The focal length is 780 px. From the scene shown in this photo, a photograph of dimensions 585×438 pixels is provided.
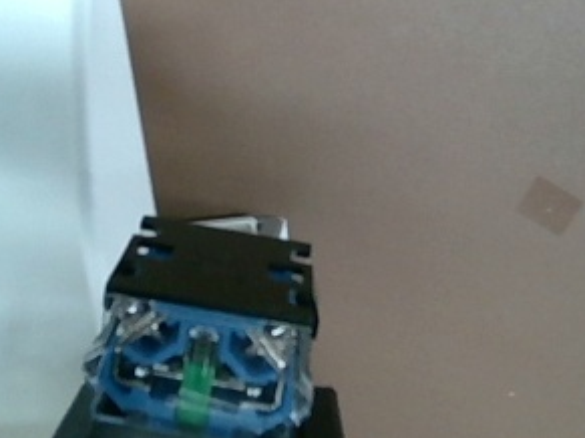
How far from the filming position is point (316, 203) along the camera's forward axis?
1.490 ft

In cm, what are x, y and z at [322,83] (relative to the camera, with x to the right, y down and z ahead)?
(1.7, -7.7, 43.6)

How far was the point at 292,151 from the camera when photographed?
447 millimetres

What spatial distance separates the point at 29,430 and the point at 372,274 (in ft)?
0.789

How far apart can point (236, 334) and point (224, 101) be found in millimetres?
325

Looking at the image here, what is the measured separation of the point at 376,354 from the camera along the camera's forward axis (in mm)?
476

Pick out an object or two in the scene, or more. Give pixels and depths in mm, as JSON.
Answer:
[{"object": "yellow button", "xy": [189, 366], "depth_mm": 129}]

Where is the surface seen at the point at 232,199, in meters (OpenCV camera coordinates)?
(-0.036, -0.012, 0.457)

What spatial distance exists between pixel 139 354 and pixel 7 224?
0.435 feet

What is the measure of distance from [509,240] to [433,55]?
115 mm

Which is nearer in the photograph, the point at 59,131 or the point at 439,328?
the point at 59,131

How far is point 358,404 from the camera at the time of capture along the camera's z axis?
48.5 cm

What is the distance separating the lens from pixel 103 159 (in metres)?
0.220

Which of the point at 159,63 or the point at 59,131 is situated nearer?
the point at 59,131

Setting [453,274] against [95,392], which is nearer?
[95,392]

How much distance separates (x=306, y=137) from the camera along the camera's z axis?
1.459 ft

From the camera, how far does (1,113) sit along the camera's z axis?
0.756 feet

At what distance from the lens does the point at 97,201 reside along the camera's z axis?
218mm
